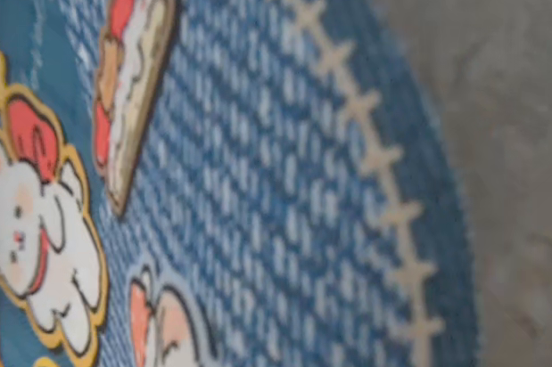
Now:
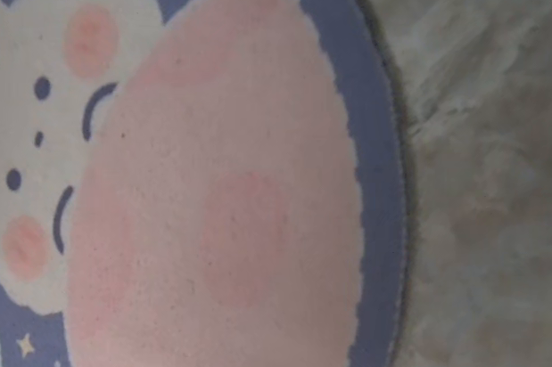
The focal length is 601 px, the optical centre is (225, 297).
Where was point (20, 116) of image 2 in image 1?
out of view
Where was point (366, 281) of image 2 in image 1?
out of view
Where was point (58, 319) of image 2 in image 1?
out of view
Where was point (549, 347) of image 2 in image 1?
out of view
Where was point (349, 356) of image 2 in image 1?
out of view
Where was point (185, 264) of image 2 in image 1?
out of view
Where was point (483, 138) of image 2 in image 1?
out of view
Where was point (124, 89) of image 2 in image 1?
out of view
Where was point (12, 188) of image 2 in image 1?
out of view
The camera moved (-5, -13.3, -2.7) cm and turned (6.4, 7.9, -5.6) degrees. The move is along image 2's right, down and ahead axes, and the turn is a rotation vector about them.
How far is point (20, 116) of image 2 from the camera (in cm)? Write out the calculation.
In image 1: out of view, so can't triangulate
Depth by eye ≈ 15.8 cm
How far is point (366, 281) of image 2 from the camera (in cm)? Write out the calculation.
In image 1: out of view, so can't triangulate
Depth by eye ≈ 12.1 cm
